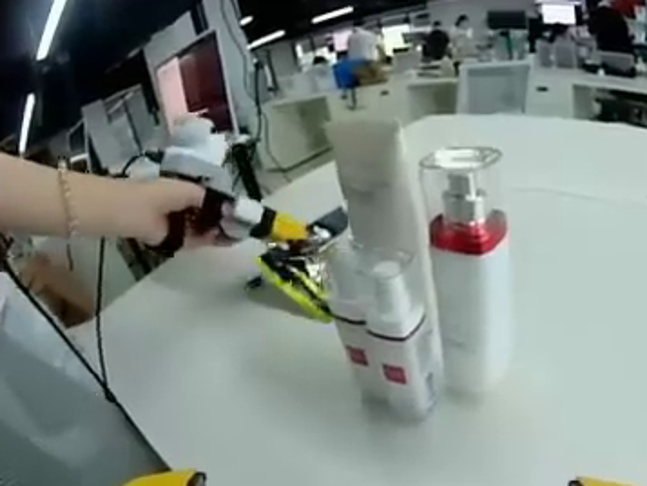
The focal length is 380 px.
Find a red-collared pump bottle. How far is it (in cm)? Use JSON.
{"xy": [459, 176], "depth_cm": 17.7}
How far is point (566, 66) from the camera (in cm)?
266.2
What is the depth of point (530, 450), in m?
0.217
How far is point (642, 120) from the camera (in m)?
2.332
